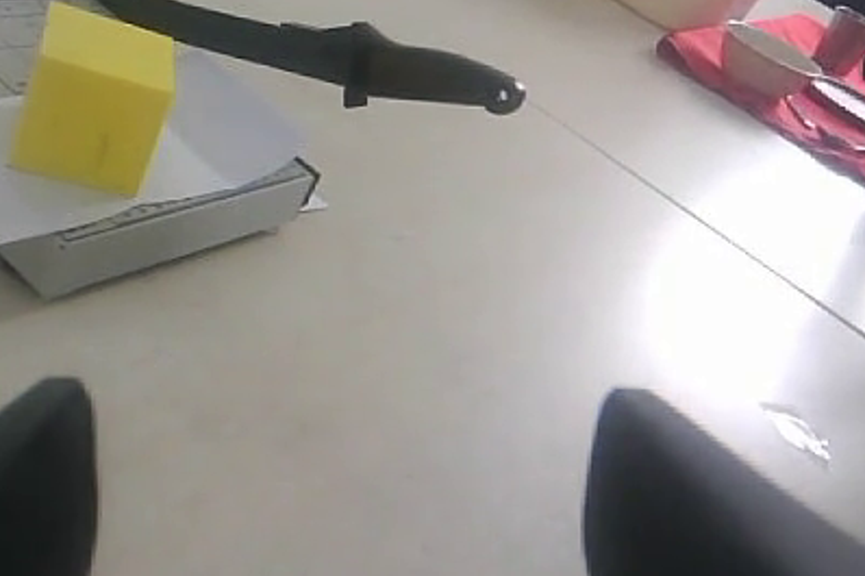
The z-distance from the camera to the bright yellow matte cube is forty-seven centimetres.
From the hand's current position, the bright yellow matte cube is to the left.
